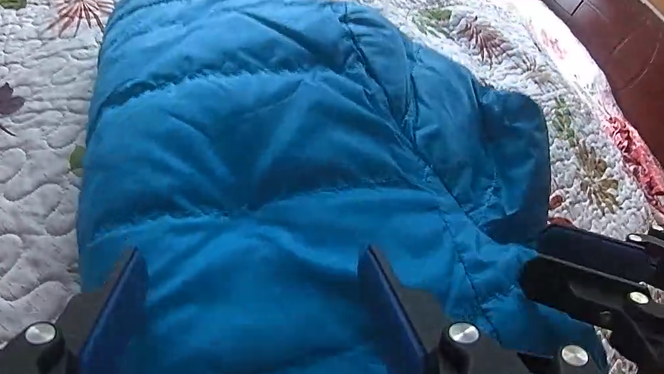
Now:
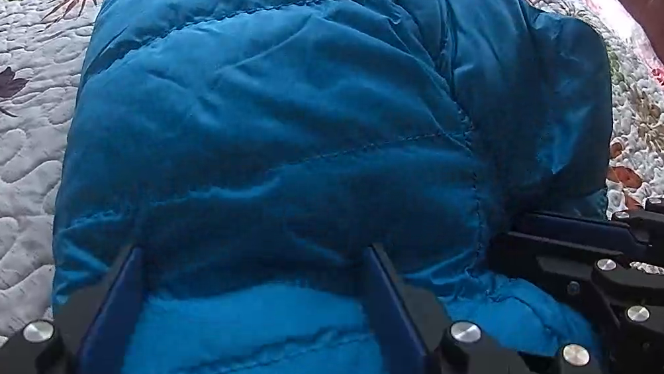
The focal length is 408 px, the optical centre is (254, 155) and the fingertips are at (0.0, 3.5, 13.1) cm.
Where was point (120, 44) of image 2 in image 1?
[137, 85]
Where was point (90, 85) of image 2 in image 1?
[107, 117]
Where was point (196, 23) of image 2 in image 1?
[205, 76]
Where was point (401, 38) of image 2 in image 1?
[373, 106]
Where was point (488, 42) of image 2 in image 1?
[445, 112]
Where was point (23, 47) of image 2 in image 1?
[20, 63]
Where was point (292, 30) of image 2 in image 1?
[287, 92]
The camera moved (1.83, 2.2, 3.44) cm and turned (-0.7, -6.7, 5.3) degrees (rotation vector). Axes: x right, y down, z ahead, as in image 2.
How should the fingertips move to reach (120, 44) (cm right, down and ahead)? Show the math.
Same point in image 1: (137, 85)
Lens distortion: too large to triangulate
Depth by eye: about 15.7 cm
Right of the camera: about -5.5 cm
Down from the camera: about -4.5 cm
From the fingertips = (right, down, depth) - fingertips = (-5.5, -4.5, 15.7) - (0.0, 3.5, 13.1) = (-5.5, -8.0, 2.6) cm
If I closed now, would that point be between the fingertips? no
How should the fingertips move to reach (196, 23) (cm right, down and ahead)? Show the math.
Same point in image 1: (205, 76)
Lens distortion: too large to triangulate
Depth by eye: about 15.2 cm
Right of the camera: about -2.3 cm
Down from the camera: about -5.1 cm
From the fingertips = (right, down, depth) - fingertips = (-2.3, -5.1, 15.2) - (0.0, 3.5, 13.1) = (-2.3, -8.6, 2.1) cm
If I closed now, would that point be between the fingertips? no
